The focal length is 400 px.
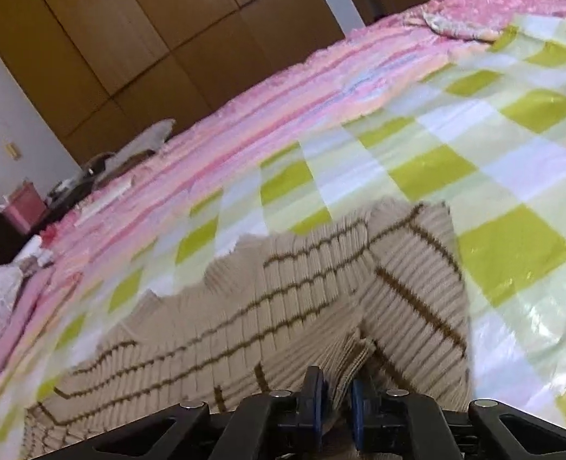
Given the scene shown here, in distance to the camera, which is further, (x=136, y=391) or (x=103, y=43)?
(x=103, y=43)

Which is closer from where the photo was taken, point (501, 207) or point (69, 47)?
point (501, 207)

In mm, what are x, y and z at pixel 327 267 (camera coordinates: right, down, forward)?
(28, 24, 252)

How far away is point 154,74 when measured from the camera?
205.6 centimetres

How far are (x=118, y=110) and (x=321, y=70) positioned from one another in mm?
1687

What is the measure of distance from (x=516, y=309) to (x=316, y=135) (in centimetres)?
37.3

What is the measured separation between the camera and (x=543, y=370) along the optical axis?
135 millimetres

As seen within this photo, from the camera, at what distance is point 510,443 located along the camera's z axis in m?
0.059

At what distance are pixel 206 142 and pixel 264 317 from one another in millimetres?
679

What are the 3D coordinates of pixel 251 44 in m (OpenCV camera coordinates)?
(-0.196, -1.012, 2.047)

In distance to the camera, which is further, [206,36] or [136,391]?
[206,36]

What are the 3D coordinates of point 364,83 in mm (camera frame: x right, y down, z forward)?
(122, -234, 602)

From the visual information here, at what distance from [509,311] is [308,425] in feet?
0.427

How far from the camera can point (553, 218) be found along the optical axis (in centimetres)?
18.9

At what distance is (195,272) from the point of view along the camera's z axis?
375 mm

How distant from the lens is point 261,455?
0.223 ft

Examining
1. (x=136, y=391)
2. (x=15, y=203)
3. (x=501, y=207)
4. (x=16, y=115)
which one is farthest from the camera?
(x=16, y=115)

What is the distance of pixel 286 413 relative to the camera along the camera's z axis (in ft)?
0.301

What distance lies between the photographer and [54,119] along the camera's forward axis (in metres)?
2.085

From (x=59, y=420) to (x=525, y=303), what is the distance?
369mm

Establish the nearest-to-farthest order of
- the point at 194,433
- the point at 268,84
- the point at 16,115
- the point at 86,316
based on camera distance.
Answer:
the point at 194,433
the point at 86,316
the point at 268,84
the point at 16,115

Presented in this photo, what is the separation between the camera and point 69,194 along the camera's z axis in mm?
1432

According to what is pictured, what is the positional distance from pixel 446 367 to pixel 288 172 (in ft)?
1.010
